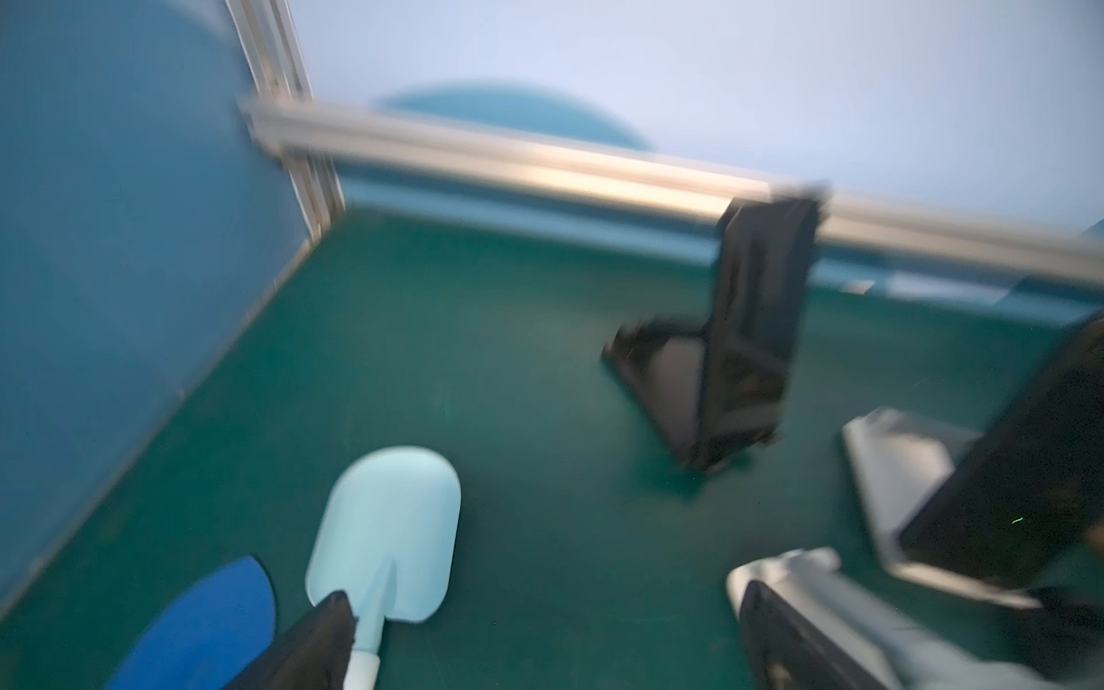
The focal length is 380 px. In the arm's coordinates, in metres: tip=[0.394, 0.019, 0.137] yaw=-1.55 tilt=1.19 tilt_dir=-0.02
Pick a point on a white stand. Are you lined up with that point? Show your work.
White stand: at (903, 447)
Spot straight below the gripper: (512, 678)
Offset right in the image ≈ 0.298 m
Offset up in the image ≈ 0.135 m
Image right, in the arm's axes = (cos(yaw), sin(yaw)) = (cos(-1.55), sin(-1.55)) = (0.021, -1.000)
Image up, in the arm's axes = (-sin(yaw), cos(yaw)) = (1.000, 0.021)
Move = offset right × image right + offset up × image up = 0.298 × (0.021, -1.000) + 0.135 × (1.000, 0.021) = (0.141, -0.295) m
Goal = tip + move = (0.394, 0.019) + (0.141, -0.295) = (0.535, -0.276) m
Length of the move = √(0.141² + (-0.295)²) = 0.327 m
Lined up (within 0.02 m)? 0.327 ≥ 0.02, so no
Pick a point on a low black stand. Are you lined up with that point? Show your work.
Low black stand: at (703, 377)
Spot straight below the gripper: (512, 678)
Offset right in the image ≈ 0.104 m
Offset up in the image ≈ 0.126 m
Image right, in the arm's axes = (cos(yaw), sin(yaw)) = (cos(-1.55), sin(-1.55)) = (0.021, -1.000)
Image up, in the arm's axes = (-sin(yaw), cos(yaw)) = (1.000, 0.021)
Move = offset right × image right + offset up × image up = 0.104 × (0.021, -1.000) + 0.126 × (1.000, 0.021) = (0.128, -0.101) m
Goal = tip + move = (0.394, 0.019) + (0.128, -0.101) = (0.522, -0.082) m
Length of the move = √(0.128² + (-0.101)²) = 0.163 m
Lined up (within 0.02 m)? 0.163 ≥ 0.02, so no
